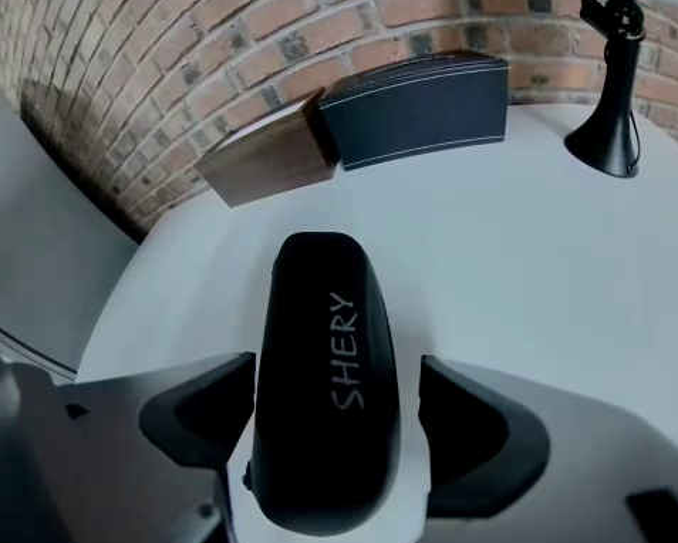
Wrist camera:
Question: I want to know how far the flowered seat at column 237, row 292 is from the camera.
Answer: no flowered seat in this image

Question: Camera distance of the spot at column 428, row 66?
Answer: about 15.8 cm

Question: Find the brown box and give the pixel.
Answer: column 266, row 151

